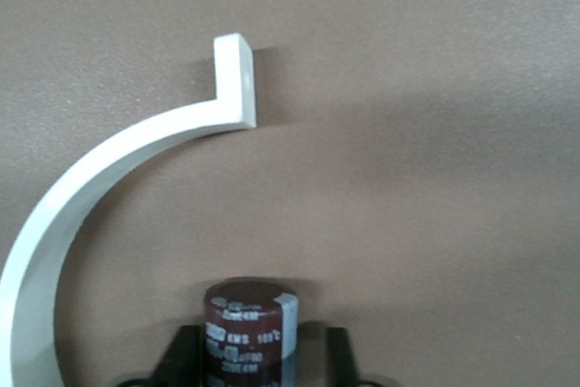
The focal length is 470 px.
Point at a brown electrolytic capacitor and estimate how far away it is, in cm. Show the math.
Location: (251, 313)
Endpoints: (203, 364), (293, 365)
Apparent span = sqrt((293 - 203)^2 + (365 - 364)^2) = 90 px
Physical span ≈ 2.7 cm
Depth = focal length * physical span / apparent span = 470 * 2.7 / 90 = 14.1 cm
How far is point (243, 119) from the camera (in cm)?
12.9
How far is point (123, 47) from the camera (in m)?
0.153
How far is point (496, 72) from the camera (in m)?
0.149
